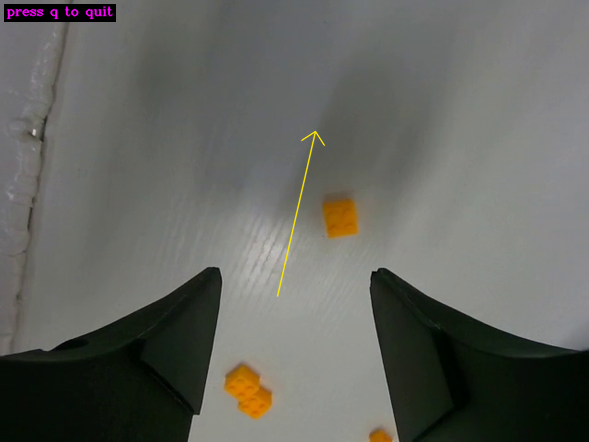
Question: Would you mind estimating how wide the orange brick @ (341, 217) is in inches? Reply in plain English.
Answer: Close to 0.6 inches.

